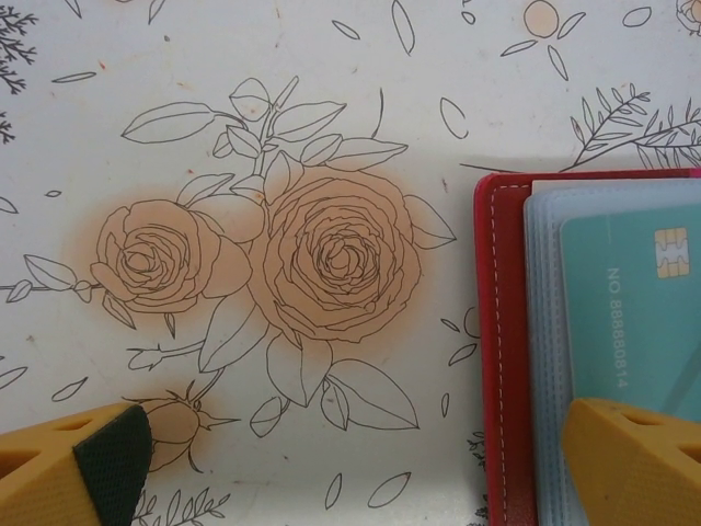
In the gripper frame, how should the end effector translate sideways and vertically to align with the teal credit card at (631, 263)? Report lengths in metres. Right by 0.062 m, up by 0.031 m.
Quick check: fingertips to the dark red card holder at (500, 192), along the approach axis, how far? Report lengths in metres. ~0.025 m.
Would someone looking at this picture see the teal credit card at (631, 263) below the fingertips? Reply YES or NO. NO.
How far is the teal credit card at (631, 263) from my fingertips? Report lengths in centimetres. ~7.1 cm.
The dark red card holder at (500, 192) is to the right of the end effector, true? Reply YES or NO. YES.
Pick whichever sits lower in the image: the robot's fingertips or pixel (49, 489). Pixel (49, 489).
